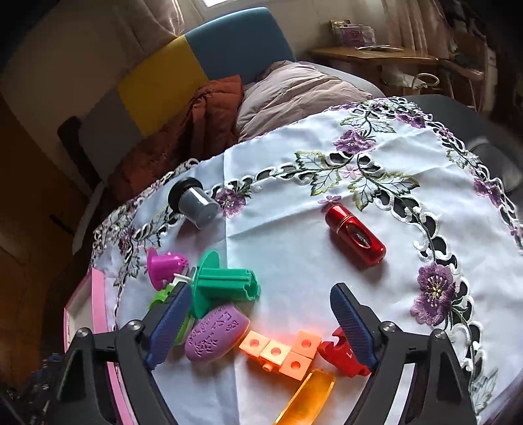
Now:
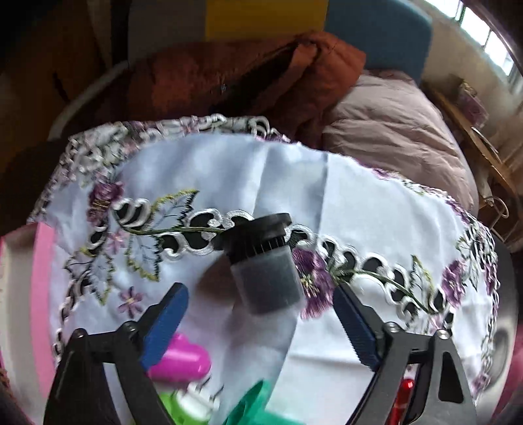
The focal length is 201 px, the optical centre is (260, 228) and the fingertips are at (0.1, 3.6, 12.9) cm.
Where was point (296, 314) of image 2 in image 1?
[224, 218]
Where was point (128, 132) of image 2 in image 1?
[127, 207]
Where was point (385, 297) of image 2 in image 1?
[278, 181]
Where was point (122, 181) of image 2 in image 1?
[133, 226]
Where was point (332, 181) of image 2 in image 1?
[227, 159]
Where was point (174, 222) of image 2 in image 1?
[162, 221]
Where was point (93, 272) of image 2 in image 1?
[129, 268]
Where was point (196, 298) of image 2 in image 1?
[178, 241]
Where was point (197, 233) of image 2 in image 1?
[173, 219]
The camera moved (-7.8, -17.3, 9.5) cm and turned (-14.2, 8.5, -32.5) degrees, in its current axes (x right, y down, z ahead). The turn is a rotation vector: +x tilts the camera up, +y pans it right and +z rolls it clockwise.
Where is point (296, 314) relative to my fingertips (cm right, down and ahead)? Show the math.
Same point in image 1: (224, 218)
Lens distortion: small
Corrected for the turn = (224, 218) rotated by (14.2, -8.5, 32.5) degrees = (218, 139)
Parallax in y = 139 - 314 = -175 px
Pixels from centre = 139 - 228 = -89 px
Depth = (focal length · move down - pixels from centre · move ahead) / parallax = (201 · (-17.3) - (-89) · 9.5) / (-175) = (-3477.3 - (-845.5)) / (-175) = -2631.8 / (-175) = 15.0 cm
Right of the camera ≈ 2.9 cm
Down from the camera ≈ 7.0 cm
From the fingertips = (right, down, depth) - fingertips = (2.9, 7.0, 15.0) - (0.1, 3.6, 12.9) = (2.8, 3.4, 2.1) cm
Would closing now pinch that exact spot? no
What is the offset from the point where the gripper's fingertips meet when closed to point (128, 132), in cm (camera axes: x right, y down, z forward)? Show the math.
Same point in image 1: (127, 207)
Lens distortion: too large to triangulate
Estimated depth ≈ 20.6 cm
Right of the camera ≈ -17.7 cm
Down from the camera ≈ -13.0 cm
From the fingertips = (right, down, depth) - fingertips = (-17.7, -13.0, 20.6) - (0.1, 3.6, 12.9) = (-17.8, -16.6, 7.7) cm
Would closing now pinch that exact spot? no
